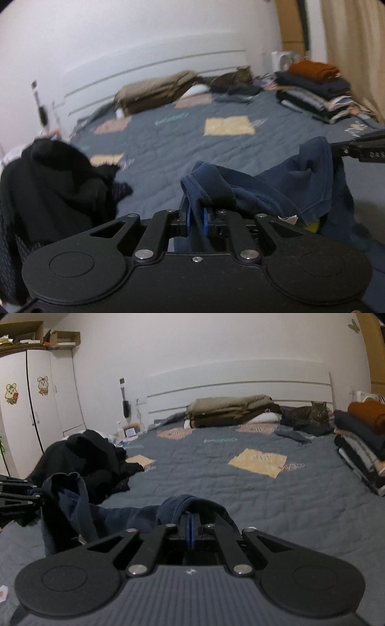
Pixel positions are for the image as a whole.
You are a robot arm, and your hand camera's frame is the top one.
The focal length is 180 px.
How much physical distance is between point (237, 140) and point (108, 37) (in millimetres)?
1413

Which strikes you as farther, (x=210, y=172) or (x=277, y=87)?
(x=277, y=87)

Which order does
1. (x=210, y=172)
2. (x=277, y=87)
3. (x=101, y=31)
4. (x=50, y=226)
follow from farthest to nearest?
(x=101, y=31)
(x=277, y=87)
(x=50, y=226)
(x=210, y=172)

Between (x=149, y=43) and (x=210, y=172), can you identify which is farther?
(x=149, y=43)

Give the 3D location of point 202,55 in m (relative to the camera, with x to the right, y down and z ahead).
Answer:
(0.044, -0.929, 1.436)

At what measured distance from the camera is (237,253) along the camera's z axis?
0.062 meters

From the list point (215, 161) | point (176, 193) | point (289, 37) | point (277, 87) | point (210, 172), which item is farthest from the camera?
point (289, 37)

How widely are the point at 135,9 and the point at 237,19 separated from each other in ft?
3.243

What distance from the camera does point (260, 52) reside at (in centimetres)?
161.1

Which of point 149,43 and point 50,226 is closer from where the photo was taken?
point 50,226

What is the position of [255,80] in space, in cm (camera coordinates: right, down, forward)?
(49.5, -66.9, 138.8)

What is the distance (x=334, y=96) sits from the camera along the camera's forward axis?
56.4 cm

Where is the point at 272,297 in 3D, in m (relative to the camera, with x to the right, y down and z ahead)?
(0.022, 0.041, 0.039)

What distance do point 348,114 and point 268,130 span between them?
466 millimetres

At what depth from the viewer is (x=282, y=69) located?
1.440 metres

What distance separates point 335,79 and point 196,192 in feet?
2.898

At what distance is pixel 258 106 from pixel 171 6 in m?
1.265

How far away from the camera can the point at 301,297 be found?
1.38 inches

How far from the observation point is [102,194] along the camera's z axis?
0.366 metres

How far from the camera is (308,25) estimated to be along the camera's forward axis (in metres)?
1.206

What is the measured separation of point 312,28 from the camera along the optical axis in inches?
46.67

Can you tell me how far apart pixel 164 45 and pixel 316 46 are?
148.9 cm

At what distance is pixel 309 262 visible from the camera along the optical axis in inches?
1.97
